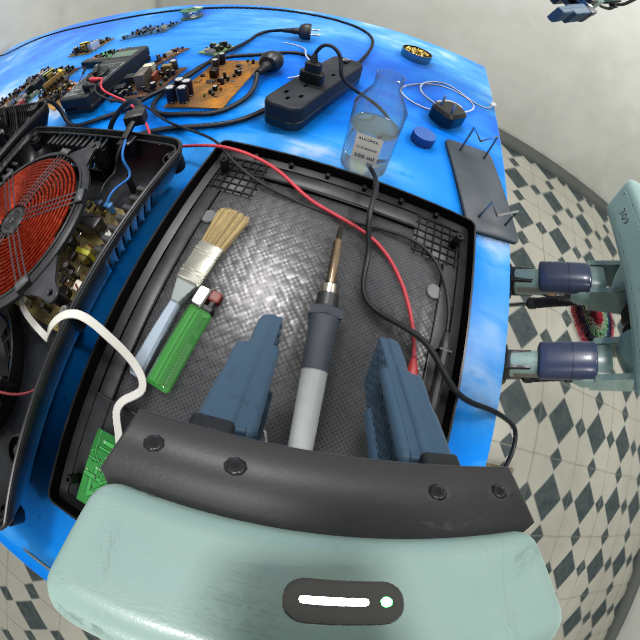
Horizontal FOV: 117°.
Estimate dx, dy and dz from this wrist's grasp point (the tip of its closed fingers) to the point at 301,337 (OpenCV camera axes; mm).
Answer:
(-16, -3, 68)

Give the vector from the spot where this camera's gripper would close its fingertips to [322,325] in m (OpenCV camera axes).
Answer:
(-0.001, -0.012, 0.051)

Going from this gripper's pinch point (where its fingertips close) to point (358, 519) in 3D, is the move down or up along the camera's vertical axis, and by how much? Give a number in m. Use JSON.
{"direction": "down", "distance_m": 0.022}

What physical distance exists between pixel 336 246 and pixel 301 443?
0.467 feet

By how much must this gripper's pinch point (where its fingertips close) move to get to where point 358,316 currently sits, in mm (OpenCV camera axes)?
(26, -18, 79)

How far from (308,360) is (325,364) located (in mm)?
11

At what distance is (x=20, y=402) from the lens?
6.54 inches

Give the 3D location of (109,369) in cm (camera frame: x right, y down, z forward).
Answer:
(-15.4, 3.6, 19.2)

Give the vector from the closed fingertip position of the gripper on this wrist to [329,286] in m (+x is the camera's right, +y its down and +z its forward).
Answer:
(0.004, -0.039, 0.065)

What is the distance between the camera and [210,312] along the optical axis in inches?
8.27

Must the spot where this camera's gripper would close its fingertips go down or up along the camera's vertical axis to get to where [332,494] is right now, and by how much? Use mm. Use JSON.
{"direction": "down", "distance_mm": 18}

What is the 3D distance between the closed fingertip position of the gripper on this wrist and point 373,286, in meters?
0.11

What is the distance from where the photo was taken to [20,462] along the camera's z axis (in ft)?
0.41

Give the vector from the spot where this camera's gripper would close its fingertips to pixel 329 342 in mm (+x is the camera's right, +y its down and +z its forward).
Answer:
(3, -1, 50)

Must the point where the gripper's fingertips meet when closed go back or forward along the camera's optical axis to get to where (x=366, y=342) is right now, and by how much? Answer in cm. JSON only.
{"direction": "forward", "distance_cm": 7.3}

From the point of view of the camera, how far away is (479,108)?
0.39 m

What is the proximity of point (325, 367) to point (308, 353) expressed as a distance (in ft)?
0.05

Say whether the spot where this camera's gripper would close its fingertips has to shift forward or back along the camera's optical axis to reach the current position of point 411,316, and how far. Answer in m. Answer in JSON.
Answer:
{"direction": "forward", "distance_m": 0.081}

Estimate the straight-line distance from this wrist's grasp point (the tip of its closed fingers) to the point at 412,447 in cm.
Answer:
7.6

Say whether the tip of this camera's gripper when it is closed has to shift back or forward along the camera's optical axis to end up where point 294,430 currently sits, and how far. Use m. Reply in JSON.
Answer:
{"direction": "forward", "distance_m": 0.031}
